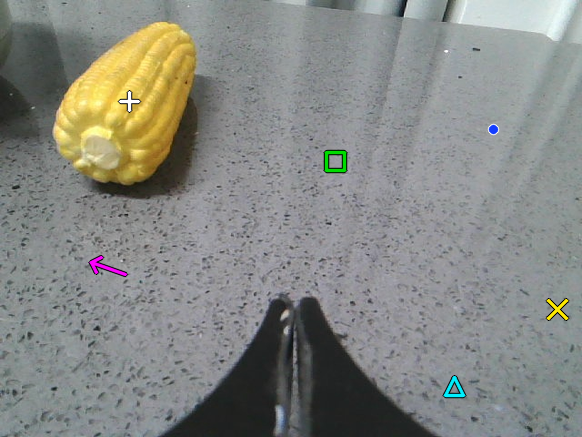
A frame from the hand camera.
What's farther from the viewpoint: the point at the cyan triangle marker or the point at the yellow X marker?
the point at the yellow X marker

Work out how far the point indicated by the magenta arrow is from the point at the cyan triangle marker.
14.4 cm

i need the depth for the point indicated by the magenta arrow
18.0 cm

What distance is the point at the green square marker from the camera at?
26.4 cm

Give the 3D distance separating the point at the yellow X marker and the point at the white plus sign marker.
20.3 cm

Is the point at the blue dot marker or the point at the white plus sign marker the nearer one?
the point at the white plus sign marker

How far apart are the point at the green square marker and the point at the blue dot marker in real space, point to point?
13.6 cm

